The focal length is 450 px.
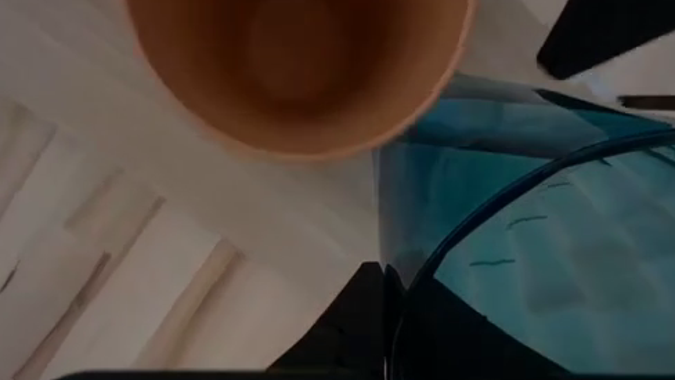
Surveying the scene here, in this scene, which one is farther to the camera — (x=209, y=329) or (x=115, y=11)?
(x=209, y=329)

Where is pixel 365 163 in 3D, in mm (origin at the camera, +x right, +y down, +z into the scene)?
(16, -14, 249)

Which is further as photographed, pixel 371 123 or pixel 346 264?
pixel 346 264

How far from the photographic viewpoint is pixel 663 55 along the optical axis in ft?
0.973

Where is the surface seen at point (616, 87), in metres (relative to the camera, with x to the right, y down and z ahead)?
(0.188, -0.069, 0.297)

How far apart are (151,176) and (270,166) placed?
62 millimetres

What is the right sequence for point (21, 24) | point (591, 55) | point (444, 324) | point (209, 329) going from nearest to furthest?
point (444, 324) < point (591, 55) < point (21, 24) < point (209, 329)

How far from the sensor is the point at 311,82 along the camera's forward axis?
0.237 metres

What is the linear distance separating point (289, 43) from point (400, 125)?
0.138 m

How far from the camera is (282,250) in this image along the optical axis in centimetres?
25.3

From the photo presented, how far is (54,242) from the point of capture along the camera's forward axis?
0.272 metres

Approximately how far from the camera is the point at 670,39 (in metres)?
0.295

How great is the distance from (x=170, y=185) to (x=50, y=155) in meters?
0.084

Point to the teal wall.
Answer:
(596,261)

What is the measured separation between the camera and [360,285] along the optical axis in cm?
9.0

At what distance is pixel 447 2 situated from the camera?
4.96 inches

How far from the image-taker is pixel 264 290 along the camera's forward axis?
0.292 metres
